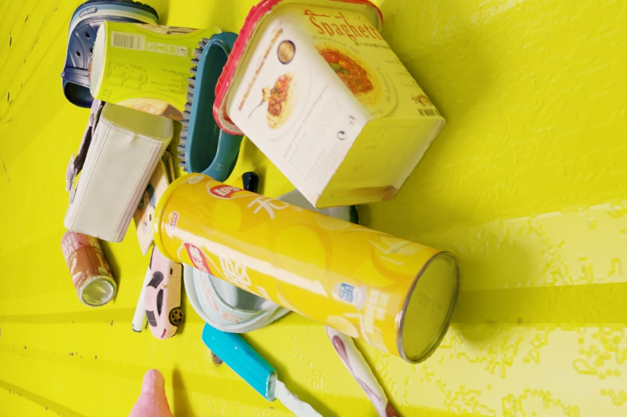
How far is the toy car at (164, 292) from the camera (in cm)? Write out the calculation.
Opposite edges: (156, 246), (160, 339)
Actual size across the view ≈ 10.9 cm
Size in the image = √((160 − 156)² + (339 − 246)²) = 93 px
Focal length ≈ 690 px
Depth = focal length × actual size / size in the image = 690 × 10.9 / 93 = 80.9 cm
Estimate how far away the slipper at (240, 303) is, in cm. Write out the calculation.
Opposite edges: (200, 317), (349, 206)
Actual size across the view ≈ 15.7 cm
Size in the image = √((349 − 200)² + (317 − 206)²) = 186 px
Depth = focal length × actual size / size in the image = 690 × 15.7 / 186 = 58.2 cm
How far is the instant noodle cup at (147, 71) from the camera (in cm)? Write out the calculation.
Opposite edges: (97, 32), (221, 31)
Actual size across the view ≈ 13.1 cm
Size in the image = √((221 − 97)² + (32 − 31)²) = 124 px
Depth = focal length × actual size / size in the image = 690 × 13.1 / 124 = 72.9 cm
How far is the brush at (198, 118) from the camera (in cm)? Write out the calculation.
Opposite edges: (227, 31), (207, 175)
Actual size across the view ≈ 13.4 cm
Size in the image = √((227 − 207)² + (175 − 31)²) = 145 px
Depth = focal length × actual size / size in the image = 690 × 13.4 / 145 = 63.8 cm
